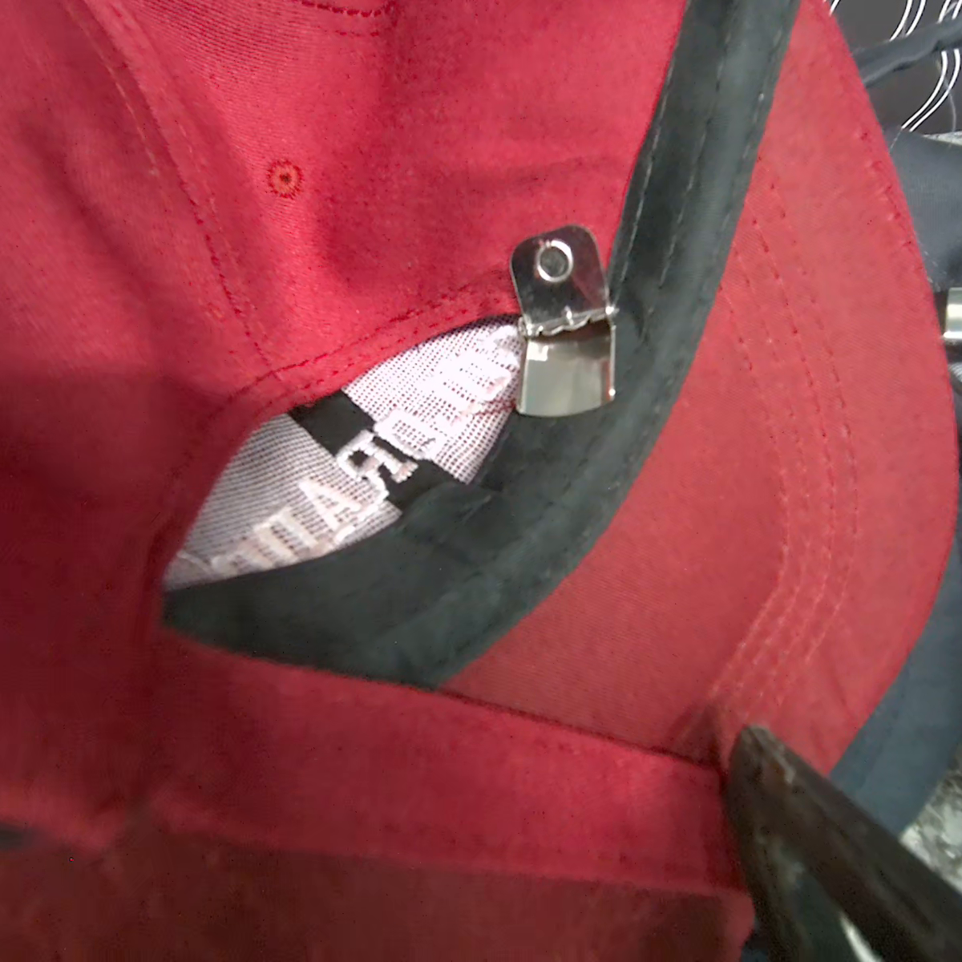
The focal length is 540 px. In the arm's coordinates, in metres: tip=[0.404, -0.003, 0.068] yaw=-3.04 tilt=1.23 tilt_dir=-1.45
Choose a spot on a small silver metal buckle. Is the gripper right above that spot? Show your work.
Small silver metal buckle: pixel (556, 262)
Going straight down, the gripper lands at: (473, 759)
Gap right in the image ≈ 0.019 m
Gap up in the image ≈ 0.062 m
Image right, in the arm's axes = (cos(yaw), sin(yaw)) = (cos(-3.04), sin(-3.04)) = (-0.995, -0.101)
Image up, in the arm's axes = (-sin(yaw), cos(yaw)) = (0.101, -0.995)
Move = gap right × image right + gap up × image up = 0.019 × (-0.995, -0.101) + 0.062 × (0.101, -0.995) = (-0.013, -0.064) m
Target = tip + move = (0.404, -0.003) + (-0.013, -0.064) = (0.391, -0.067) m
Length of the move = √((-0.013)² + (-0.064)²) = 0.065 m
Lined up (within 0.02 m)? 0.065 ≥ 0.02, so no
